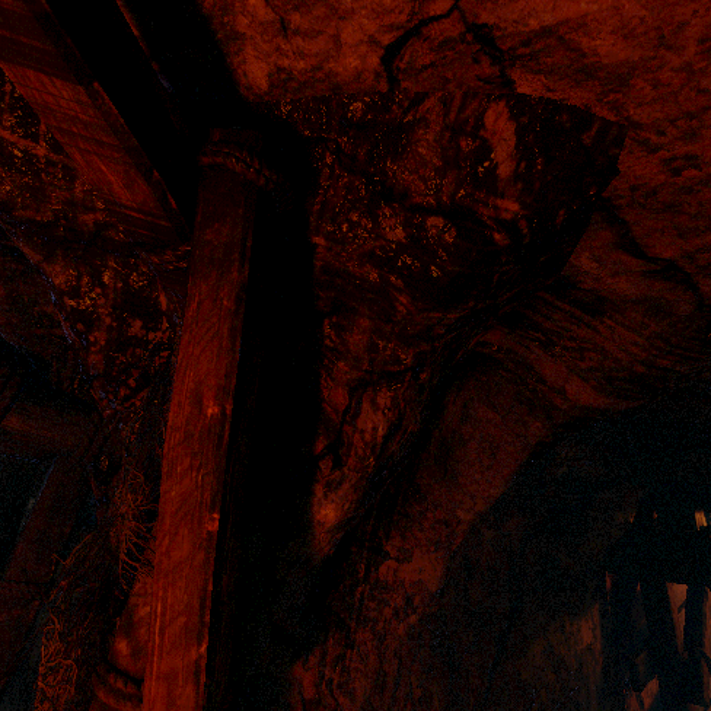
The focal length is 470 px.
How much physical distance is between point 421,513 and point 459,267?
1.43 meters

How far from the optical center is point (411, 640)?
93.0 inches

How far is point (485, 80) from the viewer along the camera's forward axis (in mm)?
1179

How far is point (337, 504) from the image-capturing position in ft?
6.18

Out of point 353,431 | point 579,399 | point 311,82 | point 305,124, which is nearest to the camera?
point 311,82

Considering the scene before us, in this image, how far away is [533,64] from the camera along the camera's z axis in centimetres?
112

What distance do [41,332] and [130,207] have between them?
1757 mm

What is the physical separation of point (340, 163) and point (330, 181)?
0.21 feet

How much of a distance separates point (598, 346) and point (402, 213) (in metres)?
1.05

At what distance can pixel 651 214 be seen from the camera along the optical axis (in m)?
1.40

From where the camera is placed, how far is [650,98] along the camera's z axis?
113cm

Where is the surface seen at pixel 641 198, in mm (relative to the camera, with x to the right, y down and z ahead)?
(853, -465, 1363)

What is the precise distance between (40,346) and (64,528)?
3.27ft

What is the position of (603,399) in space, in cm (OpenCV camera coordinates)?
(109, 20, 200)

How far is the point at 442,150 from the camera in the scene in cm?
128

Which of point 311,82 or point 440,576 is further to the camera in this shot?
point 440,576

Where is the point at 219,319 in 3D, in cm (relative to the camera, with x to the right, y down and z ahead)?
(-34, -9, 120)

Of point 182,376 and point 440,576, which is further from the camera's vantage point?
point 440,576

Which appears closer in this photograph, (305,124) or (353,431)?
(305,124)

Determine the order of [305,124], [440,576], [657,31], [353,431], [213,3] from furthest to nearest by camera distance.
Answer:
[440,576]
[353,431]
[305,124]
[213,3]
[657,31]

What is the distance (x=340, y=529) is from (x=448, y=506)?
64 centimetres

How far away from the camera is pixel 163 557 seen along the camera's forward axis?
1.22 metres

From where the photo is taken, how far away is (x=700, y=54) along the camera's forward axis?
3.40ft
